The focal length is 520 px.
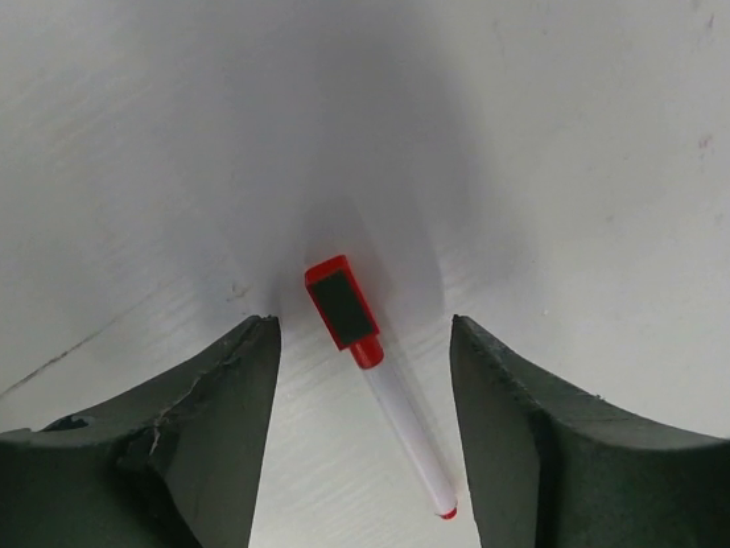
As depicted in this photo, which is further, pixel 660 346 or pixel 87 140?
pixel 660 346

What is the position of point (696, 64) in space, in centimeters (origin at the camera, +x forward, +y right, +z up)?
(14.5, 9.4, 6.0)

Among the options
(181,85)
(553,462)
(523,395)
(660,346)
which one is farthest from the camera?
(660,346)

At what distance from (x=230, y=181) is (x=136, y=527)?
0.311 ft

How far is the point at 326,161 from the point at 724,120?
119 millimetres

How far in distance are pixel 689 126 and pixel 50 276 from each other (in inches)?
7.43

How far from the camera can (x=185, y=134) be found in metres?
0.13

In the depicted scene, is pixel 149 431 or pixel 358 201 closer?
pixel 149 431

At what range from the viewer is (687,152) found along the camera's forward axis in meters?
0.15

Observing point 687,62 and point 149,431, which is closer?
point 149,431

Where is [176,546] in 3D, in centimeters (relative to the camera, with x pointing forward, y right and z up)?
(7.6, -2.8, -4.0)

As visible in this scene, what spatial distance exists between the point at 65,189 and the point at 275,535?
135 mm

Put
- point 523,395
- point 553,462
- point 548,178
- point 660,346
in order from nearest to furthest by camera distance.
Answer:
point 553,462, point 523,395, point 548,178, point 660,346

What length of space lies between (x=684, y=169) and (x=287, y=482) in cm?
16.3

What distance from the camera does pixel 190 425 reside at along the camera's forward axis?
80 mm

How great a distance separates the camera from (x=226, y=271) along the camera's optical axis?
14.8 centimetres

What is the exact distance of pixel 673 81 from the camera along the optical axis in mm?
146

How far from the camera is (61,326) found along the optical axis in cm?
14.8

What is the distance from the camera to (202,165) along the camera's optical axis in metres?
0.14

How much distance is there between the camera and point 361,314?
147 millimetres

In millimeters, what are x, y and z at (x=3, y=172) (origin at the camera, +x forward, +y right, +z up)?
(131, -93, 26)

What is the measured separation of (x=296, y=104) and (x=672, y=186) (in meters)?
0.12

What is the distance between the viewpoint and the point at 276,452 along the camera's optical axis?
0.566 ft
